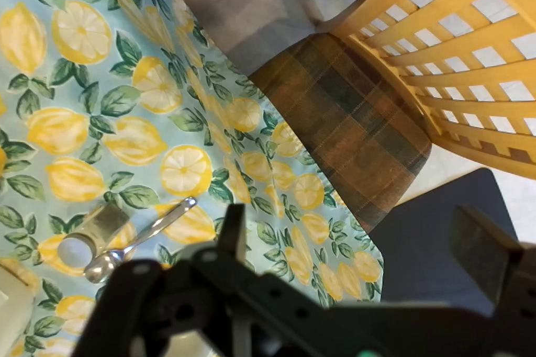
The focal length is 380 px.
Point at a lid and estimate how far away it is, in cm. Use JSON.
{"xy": [75, 247], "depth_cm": 46.0}
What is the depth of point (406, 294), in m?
1.443
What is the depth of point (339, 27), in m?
0.719
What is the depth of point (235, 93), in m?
0.776
